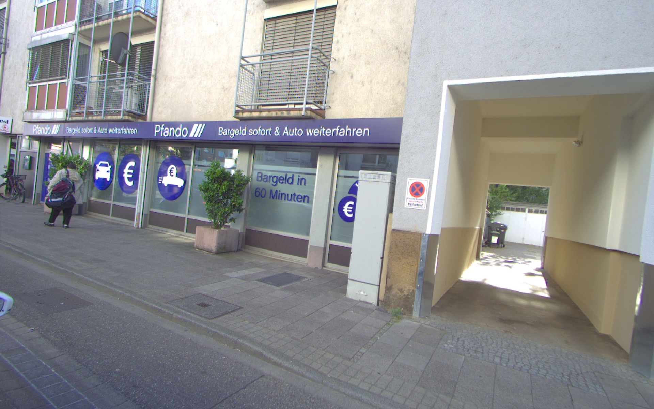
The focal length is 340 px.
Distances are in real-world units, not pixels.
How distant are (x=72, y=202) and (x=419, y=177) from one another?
825 centimetres

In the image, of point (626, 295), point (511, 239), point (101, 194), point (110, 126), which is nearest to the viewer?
point (626, 295)

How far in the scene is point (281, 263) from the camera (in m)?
7.15

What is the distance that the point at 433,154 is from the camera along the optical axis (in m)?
4.54

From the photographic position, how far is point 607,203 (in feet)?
17.2

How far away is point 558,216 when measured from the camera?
1012 cm

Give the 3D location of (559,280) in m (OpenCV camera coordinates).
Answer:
(6.32, 1.77, 9.20)

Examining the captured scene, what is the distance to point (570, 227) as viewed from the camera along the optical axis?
317 inches

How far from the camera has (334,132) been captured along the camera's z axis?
248 inches

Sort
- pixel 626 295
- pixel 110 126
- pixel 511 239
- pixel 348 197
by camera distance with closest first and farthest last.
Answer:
pixel 626 295 < pixel 348 197 < pixel 110 126 < pixel 511 239

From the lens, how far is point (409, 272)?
181 inches

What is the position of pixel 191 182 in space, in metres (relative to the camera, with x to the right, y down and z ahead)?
(-3.60, -0.79, 8.86)

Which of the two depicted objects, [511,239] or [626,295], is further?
[511,239]

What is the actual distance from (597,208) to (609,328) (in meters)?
1.97

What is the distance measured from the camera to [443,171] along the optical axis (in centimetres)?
464

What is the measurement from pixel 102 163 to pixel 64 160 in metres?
0.99

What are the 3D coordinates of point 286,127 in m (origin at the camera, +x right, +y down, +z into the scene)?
(-0.84, -1.69, 6.82)

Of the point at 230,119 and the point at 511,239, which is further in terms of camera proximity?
the point at 511,239

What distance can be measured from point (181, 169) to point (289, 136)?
4.00m

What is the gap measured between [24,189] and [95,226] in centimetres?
607

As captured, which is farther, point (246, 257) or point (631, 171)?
point (246, 257)

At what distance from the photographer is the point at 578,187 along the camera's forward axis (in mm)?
7708

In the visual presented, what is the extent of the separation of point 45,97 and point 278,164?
914 centimetres
